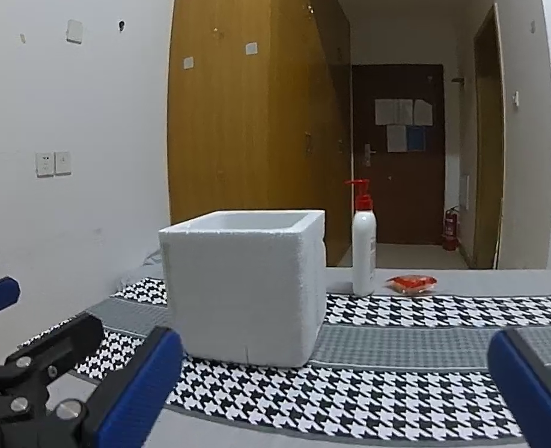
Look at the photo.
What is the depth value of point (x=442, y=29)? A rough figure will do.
3.4 m

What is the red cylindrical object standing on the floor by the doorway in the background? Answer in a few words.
A fire extinguisher.

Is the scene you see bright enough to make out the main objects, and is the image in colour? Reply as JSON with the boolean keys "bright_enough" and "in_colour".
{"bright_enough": true, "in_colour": true}

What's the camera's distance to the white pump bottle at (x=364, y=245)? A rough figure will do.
0.6 m

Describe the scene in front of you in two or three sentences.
A white foam box sits on a surface covered with a black-and-white houndstooth and grey patterned cloth, with a white bottle with a red pump top and a small red packet nearby. Behind it are a tall wooden cabinet, white walls and a dark door with papers stuck on it. Parts of a black and blue gripper show at the left and right edges.

